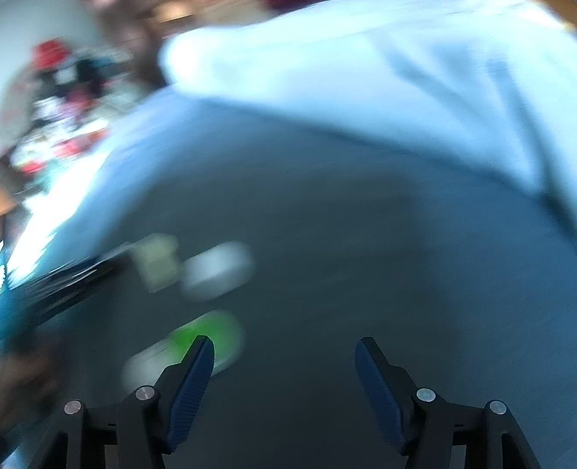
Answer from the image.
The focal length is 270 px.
[request] The surface at (352, 59) or the surface at (275, 62): which one is nearer the camera?
[a] the surface at (275, 62)
[b] the surface at (352, 59)
[reply] [b]
[request] Camera distance of the surface at (133, 93)?
[a] 107.1 centimetres
[b] 153.7 centimetres
[c] 74.6 centimetres
[d] 220.6 centimetres
[reply] [b]
[request] Checking: how far is the surface at (473, 154) from my camera right now?
[a] 17.8 centimetres
[b] 40.7 centimetres
[c] 61.6 centimetres
[d] 26.9 centimetres
[reply] [a]
[request] Which one is farther, camera-wise: the surface at (133, 93) or the surface at (237, 281)?
[a] the surface at (237, 281)
[b] the surface at (133, 93)
[reply] [b]
[request] Please compute the straight-line distance between the surface at (105, 98) and the surface at (275, 62).
[a] 241.5 centimetres
[b] 168.5 centimetres
[c] 117.6 centimetres
[d] 346.1 centimetres
[reply] [b]
